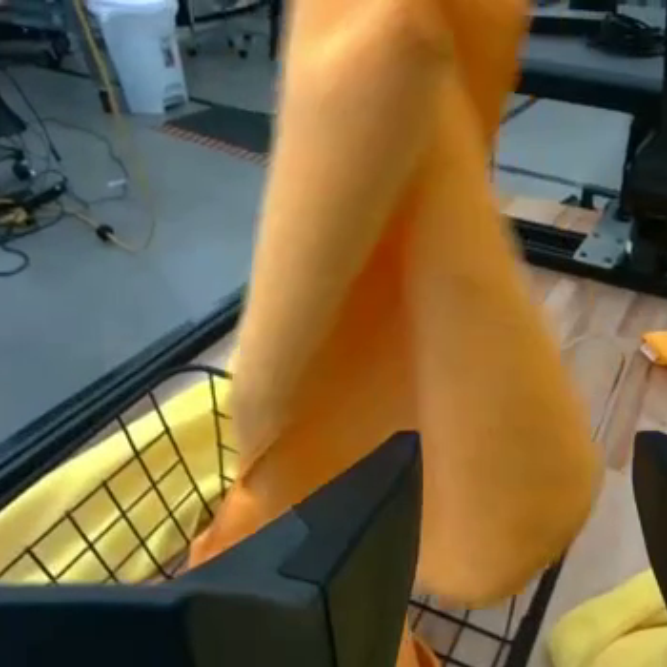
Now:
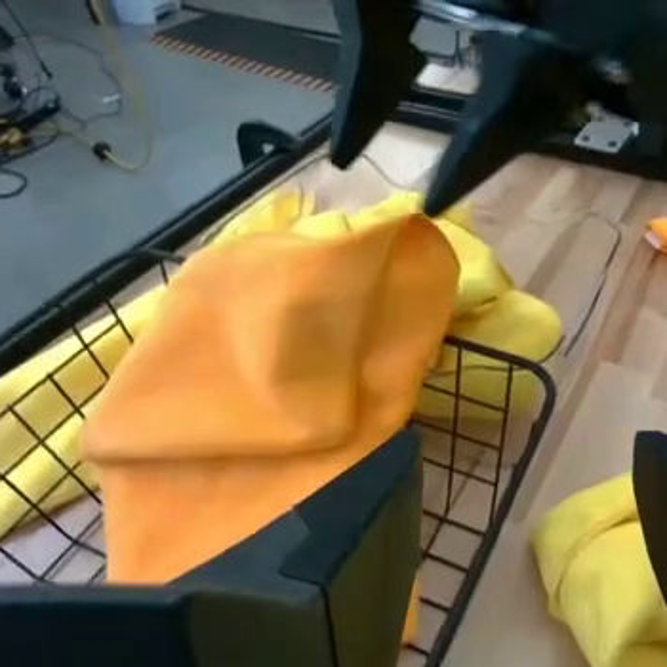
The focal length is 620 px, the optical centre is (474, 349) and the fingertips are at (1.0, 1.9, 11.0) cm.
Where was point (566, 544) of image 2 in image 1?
[583, 650]
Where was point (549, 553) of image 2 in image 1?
[567, 659]
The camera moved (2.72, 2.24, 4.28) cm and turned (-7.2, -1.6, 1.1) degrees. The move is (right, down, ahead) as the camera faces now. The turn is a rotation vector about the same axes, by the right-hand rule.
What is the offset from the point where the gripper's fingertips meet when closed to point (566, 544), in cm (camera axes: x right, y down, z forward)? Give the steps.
Same point in image 1: (583, 650)
Lens distortion: small
Corrected for the turn = (583, 650) rotated by (7.2, 1.6, -1.1) degrees = (600, 558)
Disparity in x = 600 - 566 = 34 px
Pixels from centre = 600 - 474 = 126 px
Depth = (focal length × move right - pixels from centre × move ahead) / disparity = (620 × 2.72 - 126 × 4.28) / 34 = (1686.4 - 539.28) / 34 = 1147.12 / 34 = 33.7 cm
Right of the camera = (x - centre x) × depth / focal length = (566 - 474) × 33.7 / 620 = 5.0 cm
Down from the camera = (y - centre y) × depth / focal length = (544 - 349) × 33.7 / 620 = 10.6 cm
Offset = (right, down, depth) - fingertips = (5.0, 10.6, 33.7) - (1.0, 1.9, 11.0) = (4.0, 8.7, 22.7) cm
Between the fingers? no
